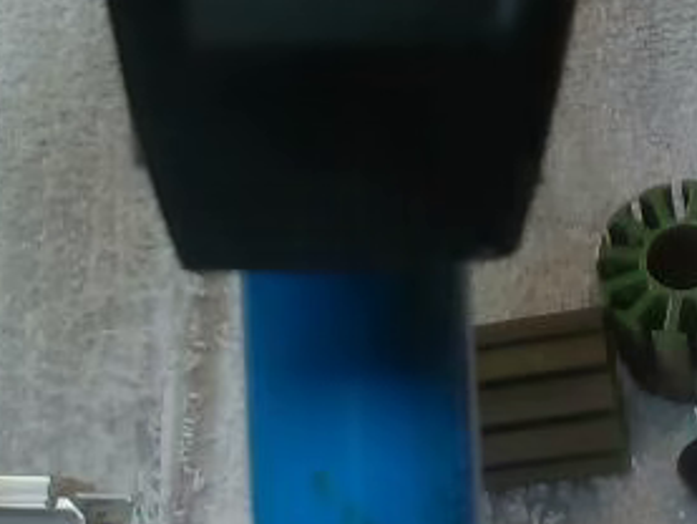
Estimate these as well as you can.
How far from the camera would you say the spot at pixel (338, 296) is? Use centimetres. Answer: 9.5 centimetres
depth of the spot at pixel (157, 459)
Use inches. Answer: 16.0 inches
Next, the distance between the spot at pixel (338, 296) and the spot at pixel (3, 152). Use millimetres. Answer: 393 millimetres
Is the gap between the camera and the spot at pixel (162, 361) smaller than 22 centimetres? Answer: nope
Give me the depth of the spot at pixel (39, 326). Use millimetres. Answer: 440 millimetres
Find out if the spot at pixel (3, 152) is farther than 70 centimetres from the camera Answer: nope
